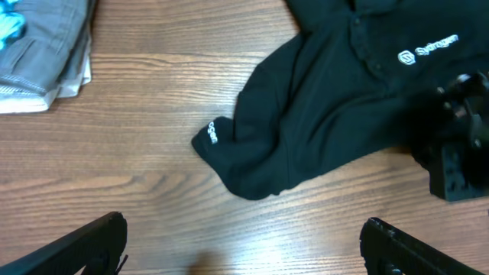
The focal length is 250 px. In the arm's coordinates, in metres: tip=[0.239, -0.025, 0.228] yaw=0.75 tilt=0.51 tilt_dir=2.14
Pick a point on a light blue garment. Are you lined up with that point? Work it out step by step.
Light blue garment: at (12, 20)
Where the gripper would land: (227, 172)
Offset right in the picture: about -0.220 m
Offset up in the picture: about 0.158 m
Picture right, in the arm's axes = (cos(yaw), sin(yaw)) = (cos(0.75), sin(0.75)) = (0.732, 0.682)
Picture up, in the arm's axes = (-sin(yaw), cos(yaw)) = (-0.682, 0.732)
Move = offset right * picture right + offset up * picture up = -0.220 * (0.732, 0.682) + 0.158 * (-0.682, 0.732) = (-0.269, -0.034) m
New position = tip + move = (0.239, -0.025) + (-0.269, -0.034) = (-0.030, -0.059) m
Length of the move = sqrt((-0.269)^2 + (-0.034)^2) = 0.271 m
Lined up (within 0.02 m)? 0.271 >= 0.02, so no
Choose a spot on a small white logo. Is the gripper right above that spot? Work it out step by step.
Small white logo: at (211, 131)
Where the gripper would land: (227, 172)
Offset right in the picture: about -0.022 m
Offset up in the picture: about 0.053 m
Picture right, in the arm's axes = (cos(yaw), sin(yaw)) = (cos(0.75), sin(0.75)) = (0.732, 0.682)
Picture up, in the arm's axes = (-sin(yaw), cos(yaw)) = (-0.682, 0.732)
Move = offset right * picture right + offset up * picture up = -0.022 * (0.732, 0.682) + 0.053 * (-0.682, 0.732) = (-0.052, 0.024) m
New position = tip + move = (0.239, -0.025) + (-0.052, 0.024) = (0.187, -0.001) m
Length of the move = sqrt((-0.052)^2 + 0.024^2) = 0.057 m
Lined up (within 0.02 m)? 0.057 >= 0.02, so no
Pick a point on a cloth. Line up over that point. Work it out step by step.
Cloth: at (337, 95)
Where the gripper would land: (227, 172)
Offset right in the picture: about 0.147 m
Offset up in the picture: about 0.104 m
Picture right, in the arm's axes = (cos(yaw), sin(yaw)) = (cos(0.75), sin(0.75)) = (0.732, 0.682)
Picture up, in the arm's axes = (-sin(yaw), cos(yaw)) = (-0.682, 0.732)
Move = offset right * picture right + offset up * picture up = 0.147 * (0.732, 0.682) + 0.104 * (-0.682, 0.732) = (0.037, 0.176) m
New position = tip + move = (0.239, -0.025) + (0.037, 0.176) = (0.276, 0.151) m
Length of the move = sqrt(0.037^2 + 0.176^2) = 0.180 m
Lined up to begin with (within 0.02 m)? 0.180 >= 0.02, so no
